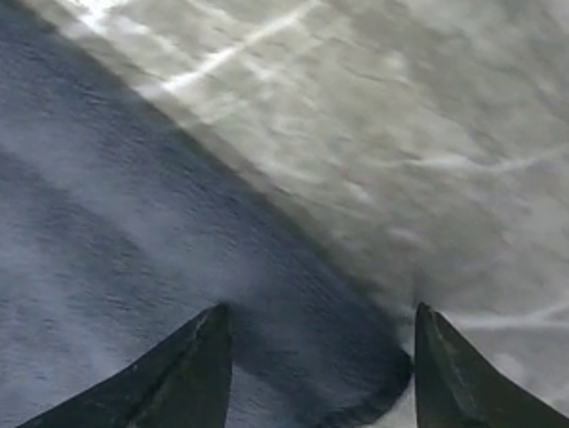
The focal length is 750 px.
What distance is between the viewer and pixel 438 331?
0.407 ft

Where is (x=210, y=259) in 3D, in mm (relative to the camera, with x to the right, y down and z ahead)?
(-14, 9, 147)

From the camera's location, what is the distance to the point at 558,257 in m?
0.140

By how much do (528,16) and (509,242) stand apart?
4.3 cm

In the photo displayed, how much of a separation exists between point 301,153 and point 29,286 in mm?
62

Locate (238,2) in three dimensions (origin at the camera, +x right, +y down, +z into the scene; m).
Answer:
(-0.007, -0.035, 0.126)

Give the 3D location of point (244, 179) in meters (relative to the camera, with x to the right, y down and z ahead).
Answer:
(-0.007, -0.006, 0.141)

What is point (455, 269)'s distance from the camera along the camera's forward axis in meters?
0.144

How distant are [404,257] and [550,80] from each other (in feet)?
0.141

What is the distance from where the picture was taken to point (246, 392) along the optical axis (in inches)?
6.35

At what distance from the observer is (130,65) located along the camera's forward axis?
0.133m

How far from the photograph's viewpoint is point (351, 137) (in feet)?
0.440

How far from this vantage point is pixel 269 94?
0.434 ft

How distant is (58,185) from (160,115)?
2.4 cm

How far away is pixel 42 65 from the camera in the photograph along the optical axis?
133mm

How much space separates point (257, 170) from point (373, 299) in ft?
0.117

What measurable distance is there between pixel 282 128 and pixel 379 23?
25 millimetres

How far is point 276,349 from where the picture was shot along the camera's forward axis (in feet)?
0.508
